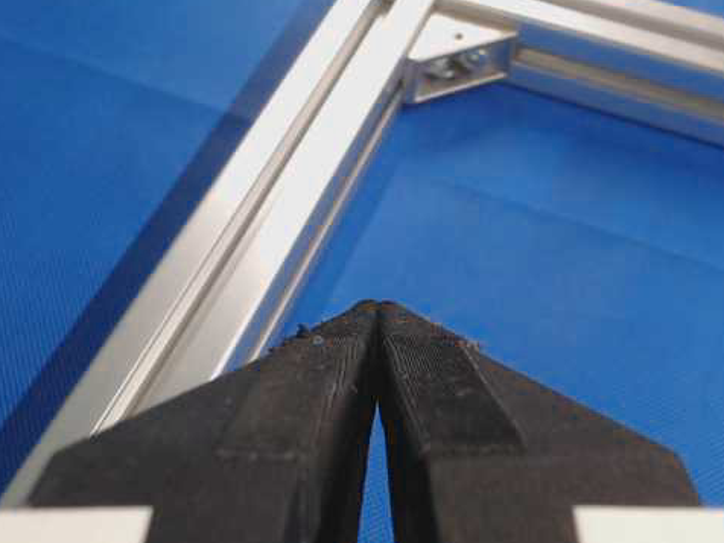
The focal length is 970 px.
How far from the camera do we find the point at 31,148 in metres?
0.29

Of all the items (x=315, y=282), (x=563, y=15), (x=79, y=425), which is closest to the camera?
(x=79, y=425)

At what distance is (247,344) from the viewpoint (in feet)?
0.77

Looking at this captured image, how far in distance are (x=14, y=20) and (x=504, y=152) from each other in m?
0.17

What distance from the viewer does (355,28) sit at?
0.993 feet

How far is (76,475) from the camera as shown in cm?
7.4

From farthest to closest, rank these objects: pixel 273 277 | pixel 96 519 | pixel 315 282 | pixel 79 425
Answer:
pixel 315 282 > pixel 273 277 > pixel 79 425 > pixel 96 519

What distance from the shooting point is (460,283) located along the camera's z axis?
0.892ft

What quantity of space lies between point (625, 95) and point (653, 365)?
0.323ft

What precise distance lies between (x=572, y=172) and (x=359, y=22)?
82 mm

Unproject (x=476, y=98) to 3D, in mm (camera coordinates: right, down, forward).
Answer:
(38, -57, 321)

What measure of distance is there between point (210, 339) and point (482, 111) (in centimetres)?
13.7

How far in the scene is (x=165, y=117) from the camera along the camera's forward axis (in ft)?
1.00

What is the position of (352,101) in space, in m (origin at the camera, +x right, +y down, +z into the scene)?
(-0.003, -0.049, 0.281)

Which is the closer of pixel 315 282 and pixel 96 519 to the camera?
pixel 96 519

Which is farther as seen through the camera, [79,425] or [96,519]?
[79,425]

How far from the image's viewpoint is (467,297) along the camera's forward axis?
269mm

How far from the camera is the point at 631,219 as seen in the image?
29.2 centimetres

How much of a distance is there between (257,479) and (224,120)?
244 millimetres

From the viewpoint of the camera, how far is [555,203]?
29.4cm

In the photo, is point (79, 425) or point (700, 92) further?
point (700, 92)

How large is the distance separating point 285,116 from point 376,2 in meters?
0.06

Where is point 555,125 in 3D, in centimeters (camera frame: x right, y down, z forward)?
(6.3, -4.7, 31.6)
